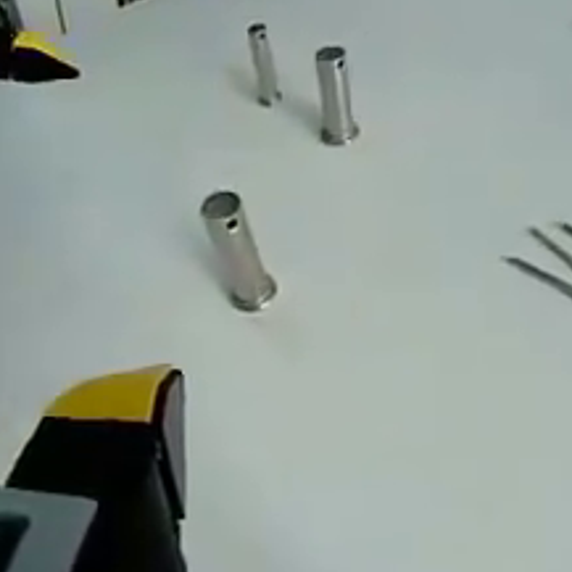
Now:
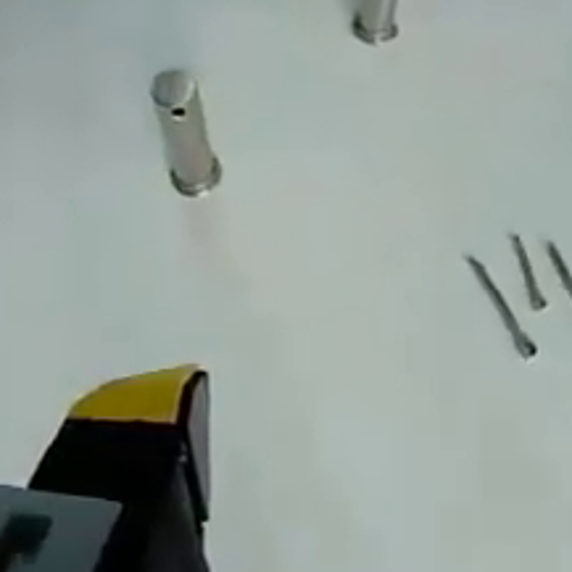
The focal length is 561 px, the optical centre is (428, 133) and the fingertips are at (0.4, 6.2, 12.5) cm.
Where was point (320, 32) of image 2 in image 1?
[294, 151]
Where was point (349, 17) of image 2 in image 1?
[314, 130]
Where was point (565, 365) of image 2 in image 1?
out of view
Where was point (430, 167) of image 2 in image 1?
[440, 209]
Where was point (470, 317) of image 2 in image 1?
[528, 297]
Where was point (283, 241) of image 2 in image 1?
[350, 310]
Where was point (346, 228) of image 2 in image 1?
[397, 278]
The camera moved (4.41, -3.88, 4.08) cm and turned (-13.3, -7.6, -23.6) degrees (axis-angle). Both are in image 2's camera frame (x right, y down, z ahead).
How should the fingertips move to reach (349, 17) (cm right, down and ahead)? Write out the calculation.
In image 1: (314, 130)
Lens distortion: small
Corrected for the turn = (314, 130) rotated by (13.3, 7.6, 23.6) degrees = (423, -30)
Shift in x = 423 - 349 = 74 px
Pixels from centre = 423 - 428 = -5 px
Depth = (focal length * move right - pixels from centre * move ahead) / shift = (561 * 4.41 - (-5) * 4.08) / 74 = (2474.01 - (-20.4)) / 74 = 2494.41 / 74 = 33.7 cm
Right of the camera ≈ -4.9 cm
Down from the camera ≈ -7.2 cm
Offset = (right, down, depth) - fingertips = (-4.9, -7.2, 33.7) - (0.4, 6.2, 12.5) = (-5.3, -13.4, 21.2) cm
Would closing now pinch that exact spot? no
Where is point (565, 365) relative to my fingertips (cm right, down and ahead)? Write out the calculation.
In image 1: out of view, so can't triangulate
Depth ≈ 23.0 cm
Right of the camera ≈ 6.1 cm
Down from the camera ≈ 10.3 cm
Offset = (right, down, depth) - fingertips = (6.1, 10.3, 23.0) - (0.4, 6.2, 12.5) = (5.7, 4.1, 10.5) cm
Would closing now pinch that exact spot? no
